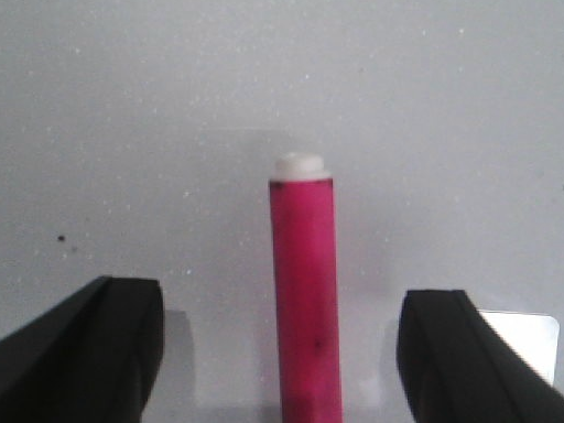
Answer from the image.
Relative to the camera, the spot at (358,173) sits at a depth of 6 inches.
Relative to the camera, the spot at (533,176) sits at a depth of 6 inches.
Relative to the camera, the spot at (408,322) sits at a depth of 4 inches.
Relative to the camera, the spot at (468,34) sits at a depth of 5 inches.
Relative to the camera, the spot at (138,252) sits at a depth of 6 inches.
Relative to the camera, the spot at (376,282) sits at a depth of 6 inches.
